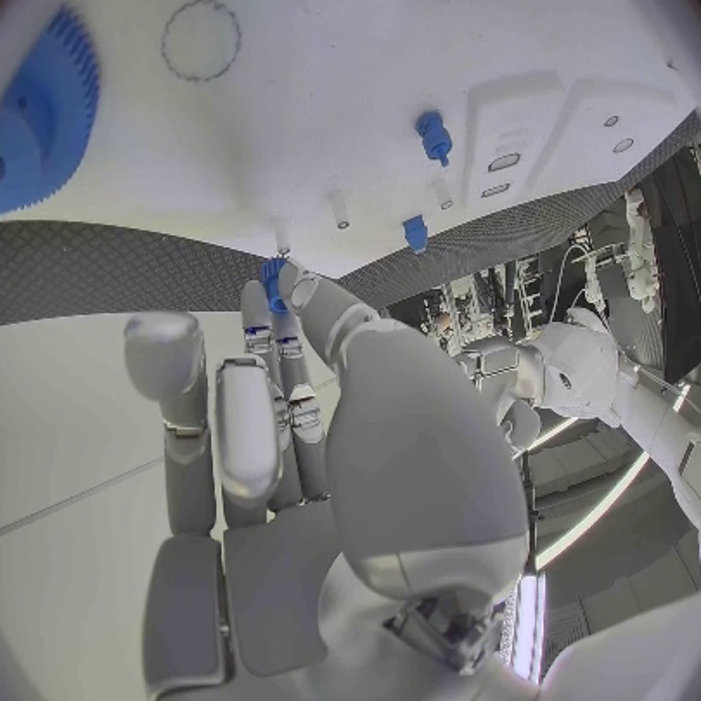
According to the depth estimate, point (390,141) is 105 millimeters from the camera.
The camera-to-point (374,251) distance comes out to 253 millimeters.
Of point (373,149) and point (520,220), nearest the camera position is point (373,149).
